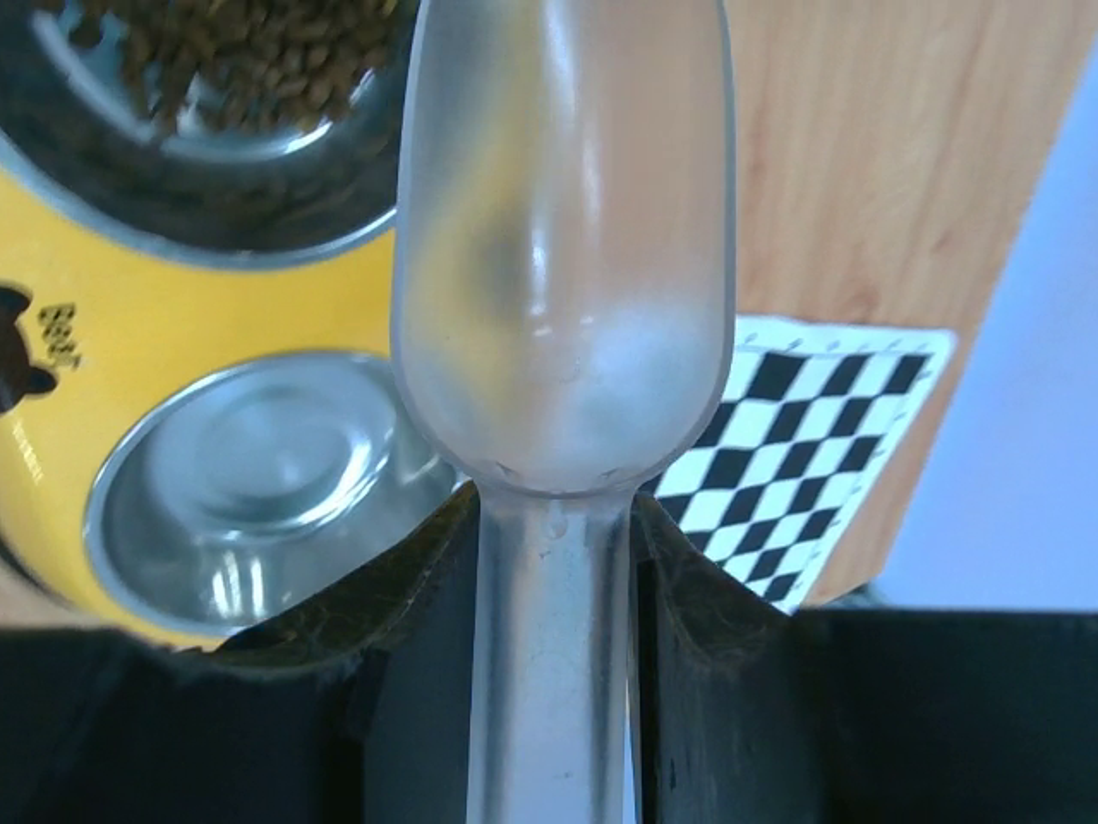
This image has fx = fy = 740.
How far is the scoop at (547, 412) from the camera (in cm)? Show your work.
Physical size ≈ 5.5 cm
Edge pixels: (409, 412), (711, 412)
Apparent size = 711 - 409 = 302 px
Depth = focal length · physical size / apparent size = 740 · 5.5 / 302 = 13.5 cm
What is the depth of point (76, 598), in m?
0.26
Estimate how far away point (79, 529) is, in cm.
24.3
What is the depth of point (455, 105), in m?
0.13
